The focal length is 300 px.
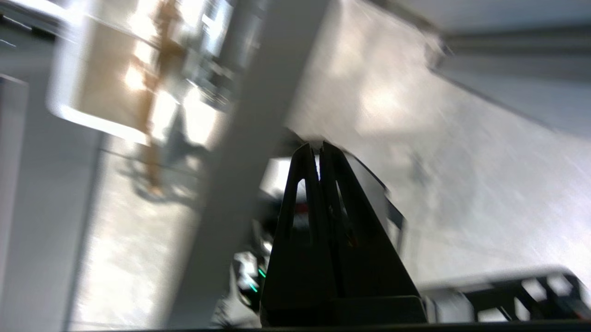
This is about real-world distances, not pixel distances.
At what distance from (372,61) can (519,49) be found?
372 millimetres

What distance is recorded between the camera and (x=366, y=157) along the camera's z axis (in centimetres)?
96.5

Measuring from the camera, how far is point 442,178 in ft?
3.386

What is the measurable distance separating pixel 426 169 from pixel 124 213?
3.140ft

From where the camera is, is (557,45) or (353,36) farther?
(353,36)

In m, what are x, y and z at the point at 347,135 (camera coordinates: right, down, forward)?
(0.168, -0.107, 0.935)

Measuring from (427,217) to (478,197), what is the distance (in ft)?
0.674

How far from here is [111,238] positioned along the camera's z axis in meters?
0.891

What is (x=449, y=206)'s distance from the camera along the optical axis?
42.61 inches

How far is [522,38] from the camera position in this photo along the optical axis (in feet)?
1.894

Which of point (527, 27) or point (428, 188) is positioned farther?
point (428, 188)

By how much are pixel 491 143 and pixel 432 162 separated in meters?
0.226

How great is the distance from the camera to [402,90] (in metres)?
0.912

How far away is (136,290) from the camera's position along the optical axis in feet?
3.154

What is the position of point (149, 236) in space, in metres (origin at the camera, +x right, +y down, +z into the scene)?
(-0.436, 0.201, 0.909)

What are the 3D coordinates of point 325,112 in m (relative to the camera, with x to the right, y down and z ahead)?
(0.094, -0.172, 0.900)

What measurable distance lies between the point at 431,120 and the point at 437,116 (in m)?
0.024

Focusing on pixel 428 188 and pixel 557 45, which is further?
pixel 428 188

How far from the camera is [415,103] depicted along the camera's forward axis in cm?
92.9

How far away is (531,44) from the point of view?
1.841 ft

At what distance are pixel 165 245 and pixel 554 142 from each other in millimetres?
1395
